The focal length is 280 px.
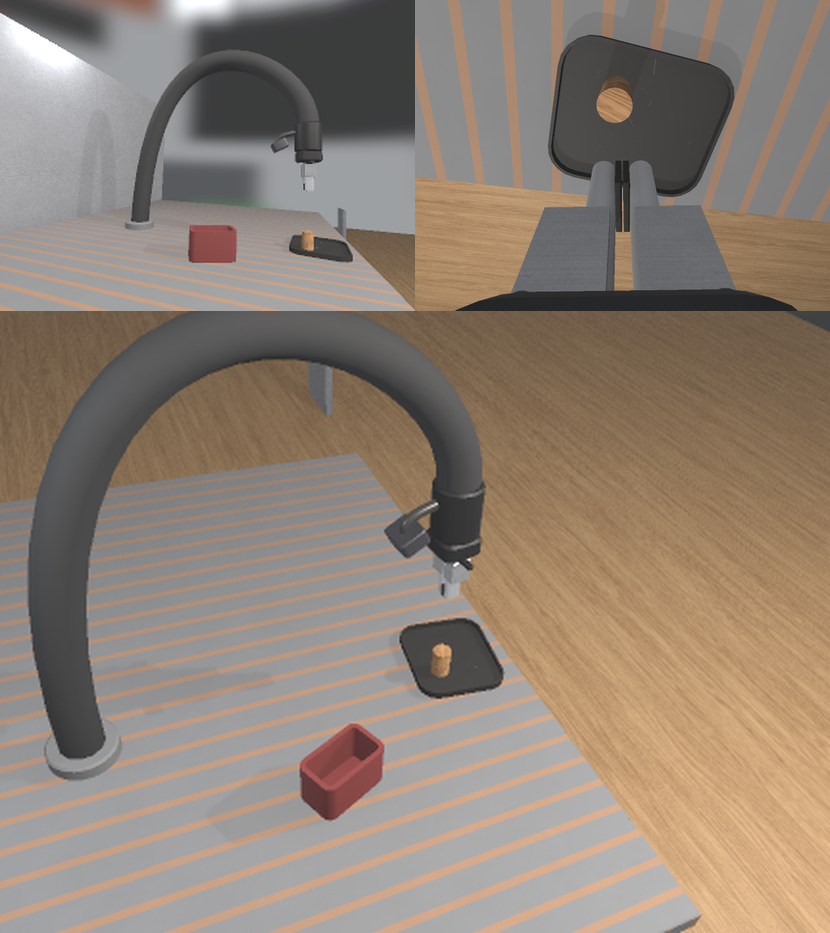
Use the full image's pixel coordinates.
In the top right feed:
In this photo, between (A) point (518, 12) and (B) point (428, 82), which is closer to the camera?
(A) point (518, 12)

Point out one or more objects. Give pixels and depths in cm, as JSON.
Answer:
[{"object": "tray", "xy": [657, 121], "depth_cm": 25.9}, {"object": "cylinder", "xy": [615, 100], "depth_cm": 20.8}]

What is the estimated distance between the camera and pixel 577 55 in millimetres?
234

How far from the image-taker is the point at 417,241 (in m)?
1.394

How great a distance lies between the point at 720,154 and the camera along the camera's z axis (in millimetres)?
276

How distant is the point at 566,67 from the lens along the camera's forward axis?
0.784 ft

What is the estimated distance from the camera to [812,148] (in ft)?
0.885

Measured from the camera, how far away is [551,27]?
22.8 centimetres

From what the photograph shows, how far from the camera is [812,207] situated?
30.1 cm

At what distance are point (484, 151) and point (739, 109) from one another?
0.252 meters

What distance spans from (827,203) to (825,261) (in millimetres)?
1408

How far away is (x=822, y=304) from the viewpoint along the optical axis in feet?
4.982

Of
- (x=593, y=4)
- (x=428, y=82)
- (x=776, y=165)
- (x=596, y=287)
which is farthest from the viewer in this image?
(x=776, y=165)

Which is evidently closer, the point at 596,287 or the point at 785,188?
the point at 596,287

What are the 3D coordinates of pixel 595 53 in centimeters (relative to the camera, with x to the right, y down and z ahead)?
(-2.3, -8.6, 23.3)

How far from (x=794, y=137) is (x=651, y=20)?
172 millimetres

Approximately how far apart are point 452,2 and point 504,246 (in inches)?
54.58

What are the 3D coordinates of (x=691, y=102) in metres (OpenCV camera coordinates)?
(0.061, -0.047, 0.250)
